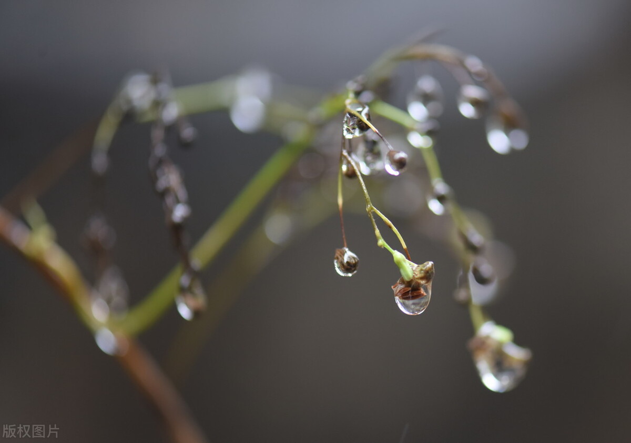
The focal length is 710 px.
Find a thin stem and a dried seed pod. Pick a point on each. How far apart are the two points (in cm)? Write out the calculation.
Thin stem: pixel (217, 235), depth: about 6.5 cm
Dried seed pod: pixel (498, 357), depth: about 4.9 cm
Gap in the image plane: about 2.3 cm
Depth gap = 6.5 - 4.9 = 1.6 cm
Total distance = sqrt(gap in the image plane^2 + depth gap^2) = sqrt(2.3^2 + 1.6^2) = 2.8 cm
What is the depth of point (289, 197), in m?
0.074
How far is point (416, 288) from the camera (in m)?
0.038
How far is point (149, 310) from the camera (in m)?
0.064
